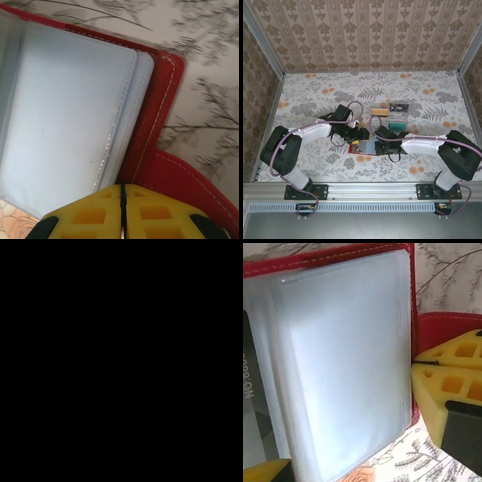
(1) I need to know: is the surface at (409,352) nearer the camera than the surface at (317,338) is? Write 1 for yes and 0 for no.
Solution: 0
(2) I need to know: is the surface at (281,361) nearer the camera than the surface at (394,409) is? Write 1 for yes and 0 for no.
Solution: 1
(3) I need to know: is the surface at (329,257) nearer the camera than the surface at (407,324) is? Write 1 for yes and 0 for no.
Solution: 1
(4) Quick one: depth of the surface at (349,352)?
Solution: 5.6 inches or so.
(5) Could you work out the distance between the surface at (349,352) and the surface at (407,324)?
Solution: roughly 1.4 inches
